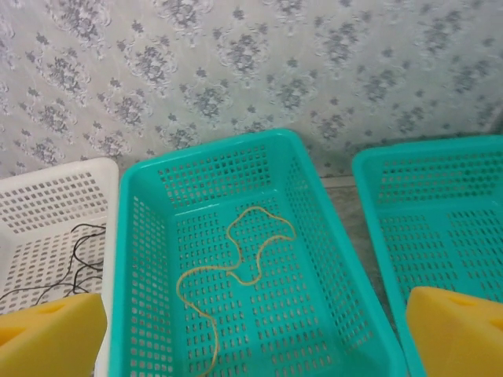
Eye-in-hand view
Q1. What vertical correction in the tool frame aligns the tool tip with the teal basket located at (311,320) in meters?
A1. down 0.242

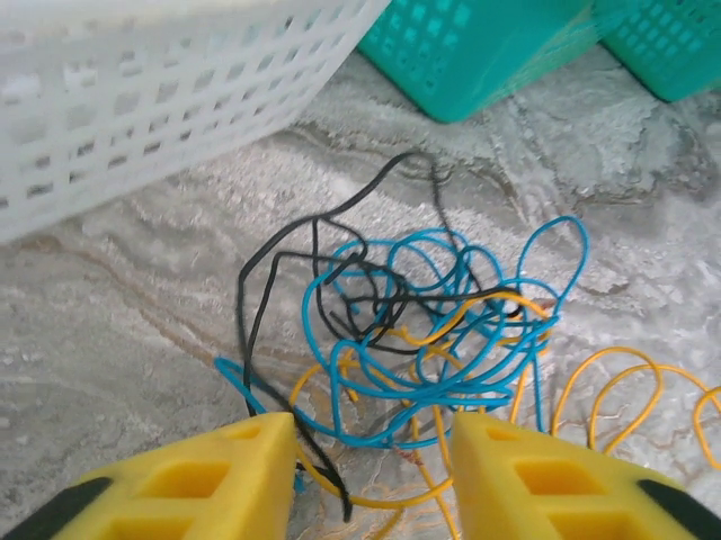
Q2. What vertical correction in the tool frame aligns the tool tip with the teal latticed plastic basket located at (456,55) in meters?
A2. up 0.074

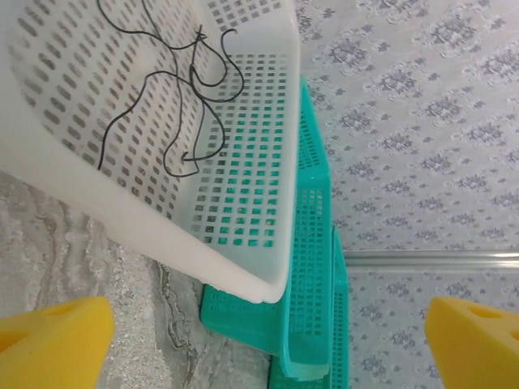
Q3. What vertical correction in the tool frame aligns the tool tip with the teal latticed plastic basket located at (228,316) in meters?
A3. down 0.171

